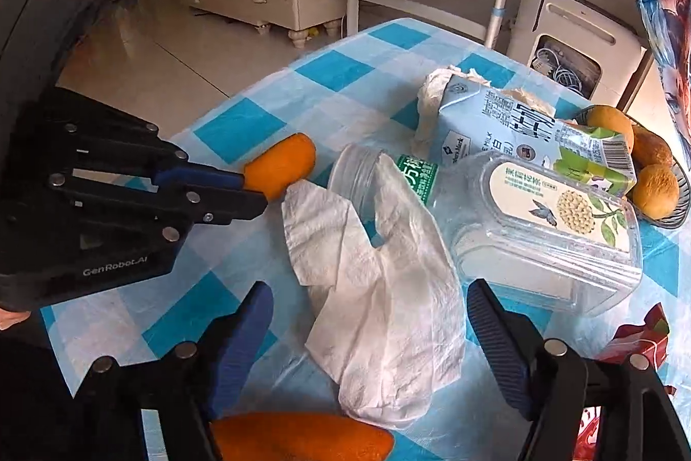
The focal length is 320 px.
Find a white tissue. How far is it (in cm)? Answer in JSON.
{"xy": [381, 298], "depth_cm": 12.0}
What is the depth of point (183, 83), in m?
1.066
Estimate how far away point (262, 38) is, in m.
1.289
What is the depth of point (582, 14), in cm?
54.8
